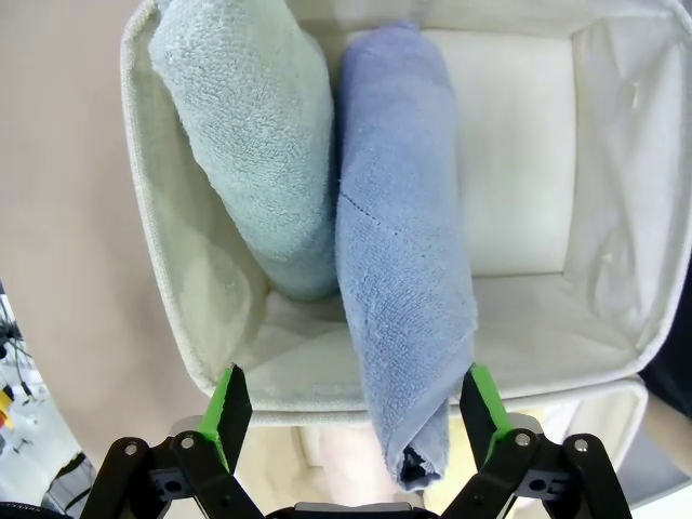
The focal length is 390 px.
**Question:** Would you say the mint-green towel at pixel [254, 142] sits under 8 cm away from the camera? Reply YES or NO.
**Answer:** NO

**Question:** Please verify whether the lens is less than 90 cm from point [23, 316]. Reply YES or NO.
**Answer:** YES

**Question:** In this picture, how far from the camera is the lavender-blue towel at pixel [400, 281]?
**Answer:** ~15.8 cm

